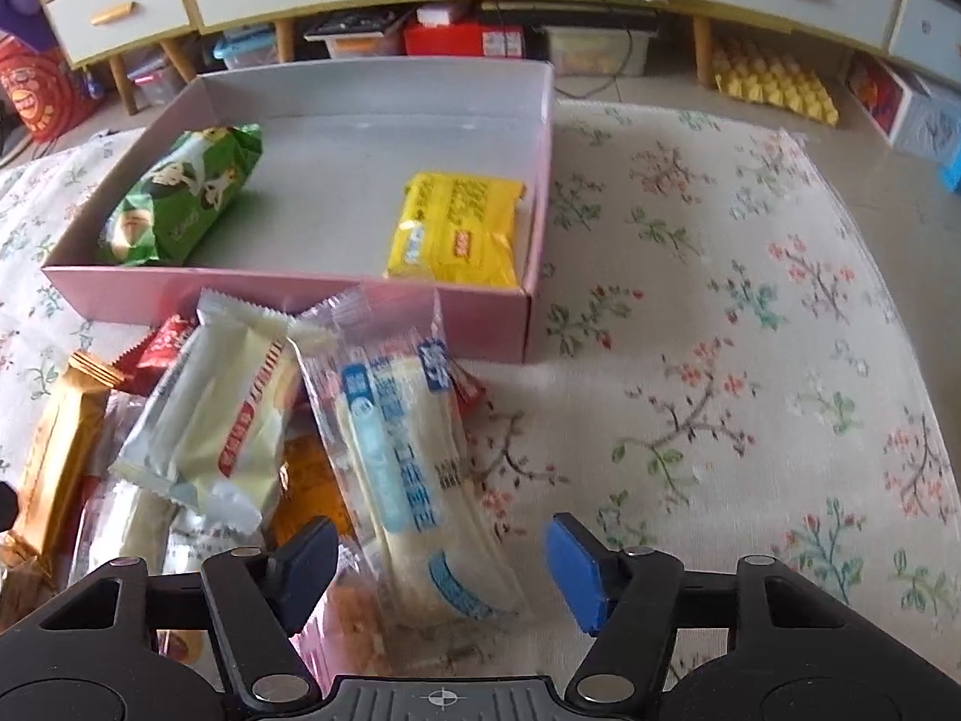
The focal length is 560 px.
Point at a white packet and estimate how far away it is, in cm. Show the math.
Location: (370, 347)
Opposite edges: (356, 288), (451, 620)
Size in pixels = sqrt((451 - 356)^2 + (620 - 288)^2) = 345 px
True size ≈ 11.0 cm
Depth = focal length * true size / size in pixels = 560 * 11.0 / 345 = 17.9 cm
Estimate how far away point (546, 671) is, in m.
0.162
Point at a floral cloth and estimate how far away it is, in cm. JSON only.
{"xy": [722, 394], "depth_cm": 21.0}
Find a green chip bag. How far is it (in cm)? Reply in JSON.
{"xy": [160, 220], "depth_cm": 24.2}
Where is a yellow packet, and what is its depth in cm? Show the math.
Location: (453, 233)
Opposite edges: (399, 223), (513, 233)
Size in pixels = sqrt((513 - 399)^2 + (233 - 223)^2) = 114 px
True size ≈ 5.2 cm
Depth = focal length * true size / size in pixels = 560 * 5.2 / 114 = 25.5 cm
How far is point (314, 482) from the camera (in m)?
0.192
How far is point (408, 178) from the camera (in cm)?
29.6
